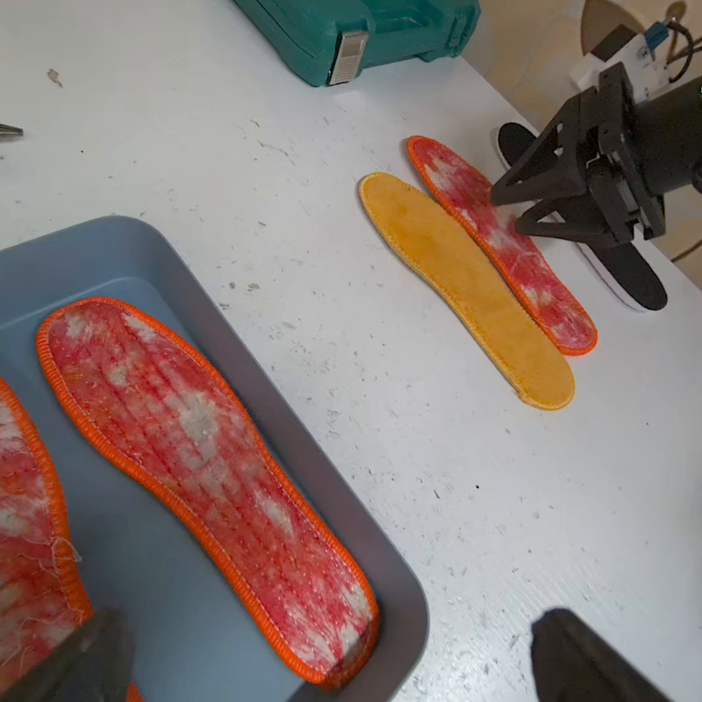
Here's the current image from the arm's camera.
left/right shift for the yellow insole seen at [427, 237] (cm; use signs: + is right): +7.6
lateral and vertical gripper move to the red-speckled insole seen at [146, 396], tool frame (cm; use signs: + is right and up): [-10.3, -2.8]
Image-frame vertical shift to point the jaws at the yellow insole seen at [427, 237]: up
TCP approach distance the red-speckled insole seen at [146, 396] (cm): 14.7
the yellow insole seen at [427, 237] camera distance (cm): 36.6
